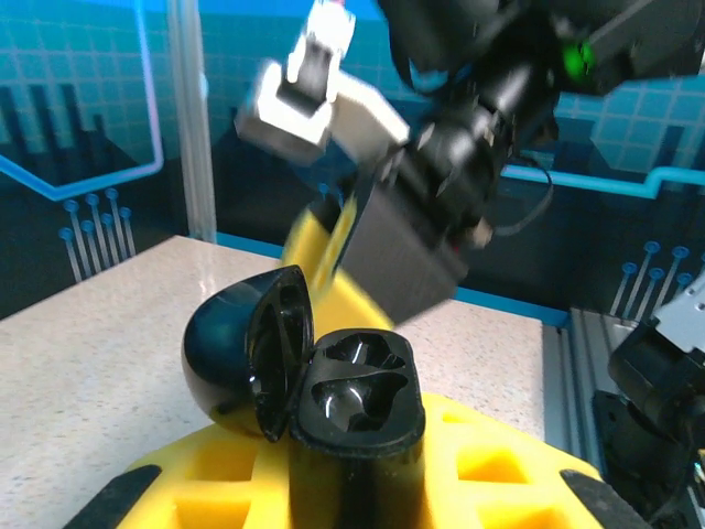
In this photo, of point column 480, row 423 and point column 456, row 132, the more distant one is point column 456, row 132.
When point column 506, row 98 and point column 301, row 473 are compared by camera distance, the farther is point column 506, row 98.
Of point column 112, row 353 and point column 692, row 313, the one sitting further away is point column 112, row 353.
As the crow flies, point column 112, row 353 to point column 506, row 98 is 53.6 centimeters.
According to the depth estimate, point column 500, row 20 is 21.3 centimeters from the camera.
